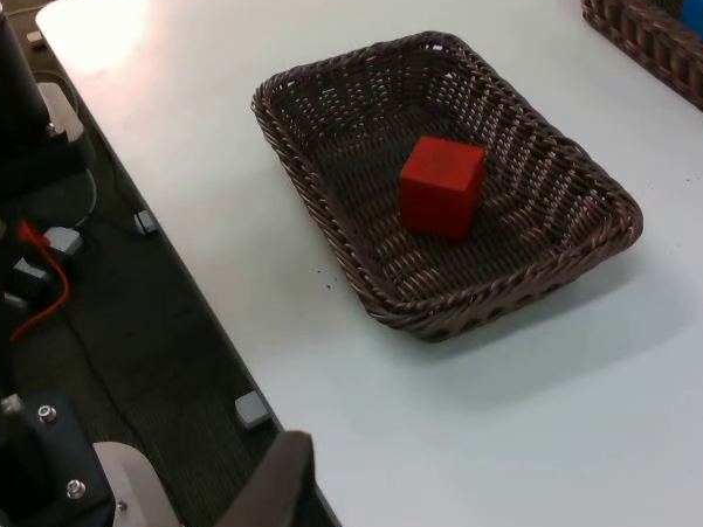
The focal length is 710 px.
Of the point at (536, 150) and the point at (222, 127), the one with the larger depth is the point at (222, 127).
The straight-line distance between the point at (333, 432) and the point at (418, 69) is 13.6 in.
The image puts the point at (418, 69) at a depth of 24.9 in.
The point at (236, 395) has a depth from the camera of 51.4 in.
The distance from the camera to the point at (333, 432) is 17.1 in.
